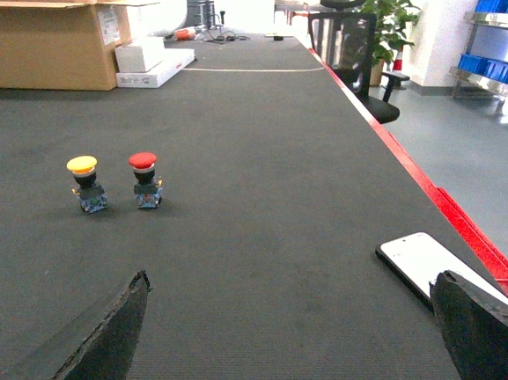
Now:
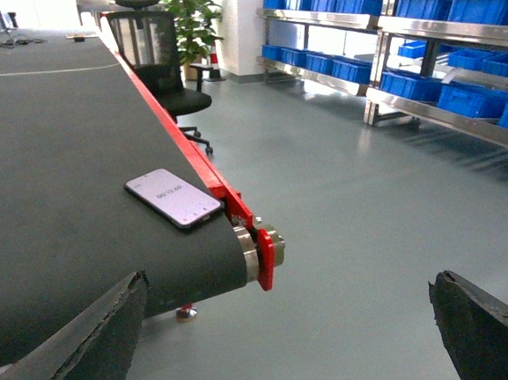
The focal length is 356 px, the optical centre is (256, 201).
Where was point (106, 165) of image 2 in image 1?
[339, 204]
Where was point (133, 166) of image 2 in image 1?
[376, 215]
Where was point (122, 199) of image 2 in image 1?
[375, 270]
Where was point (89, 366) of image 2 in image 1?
on the gripper
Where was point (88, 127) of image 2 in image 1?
[306, 143]
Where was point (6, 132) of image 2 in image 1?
[226, 136]
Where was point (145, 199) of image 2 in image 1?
[413, 281]
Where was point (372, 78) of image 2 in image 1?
out of view
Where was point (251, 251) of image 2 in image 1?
out of view
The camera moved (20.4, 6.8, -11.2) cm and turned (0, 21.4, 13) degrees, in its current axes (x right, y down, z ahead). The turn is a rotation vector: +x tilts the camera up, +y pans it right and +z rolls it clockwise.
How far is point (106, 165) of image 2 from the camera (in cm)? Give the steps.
Match in image 1: (339, 204)
Lens distortion: small
Corrected for the turn = (339, 204) rotated by (0, -21.4, -13) degrees = (204, 201)
Disparity in x = 204 − 106 = 98 px
Pixels from centre = 204 − 256 = -52 px
Depth = (focal length × move right − pixels from centre × move ahead) ÷ disparity = (356 × 20.4 − (-52) × (-11.2)) ÷ 98 = (7262.4 − 582.4) ÷ 98 = 6680 ÷ 98 = 68.2 cm
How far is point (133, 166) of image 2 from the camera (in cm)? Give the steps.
Match in image 1: (376, 215)
Lens distortion: small
Corrected for the turn = (376, 215) rotated by (0, -21.4, -13) degrees = (240, 203)
Disparity in x = 240 − 133 = 107 px
Pixels from centre = 240 − 256 = -16 px
Depth = (focal length × move right − pixels from centre × move ahead) ÷ disparity = (356 × 20.4 − (-16) × (-11.2)) ÷ 107 = (7262.4 − 179.2) ÷ 107 = 7083.2 ÷ 107 = 66.2 cm
